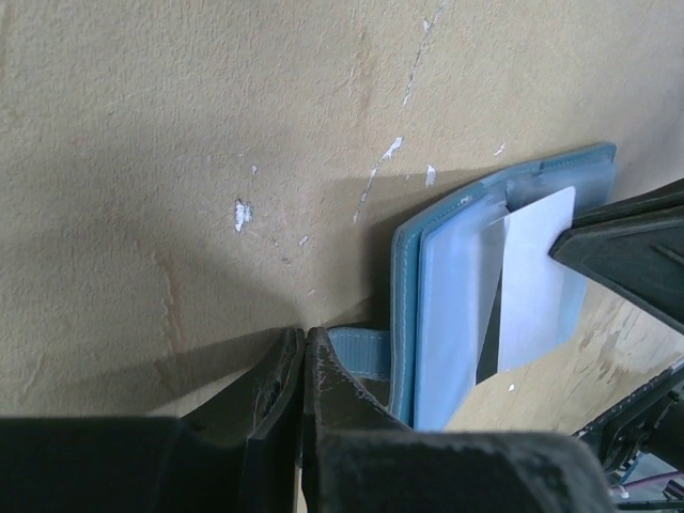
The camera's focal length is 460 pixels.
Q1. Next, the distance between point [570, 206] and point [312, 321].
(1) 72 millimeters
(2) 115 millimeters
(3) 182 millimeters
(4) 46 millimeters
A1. (2) 115 millimeters

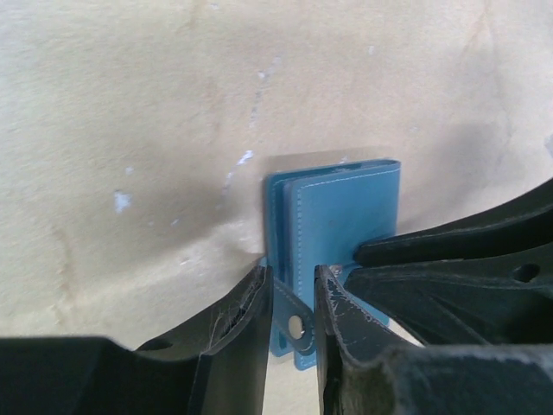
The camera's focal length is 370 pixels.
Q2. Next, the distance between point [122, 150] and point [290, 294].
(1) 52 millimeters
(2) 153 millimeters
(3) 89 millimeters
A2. (3) 89 millimeters

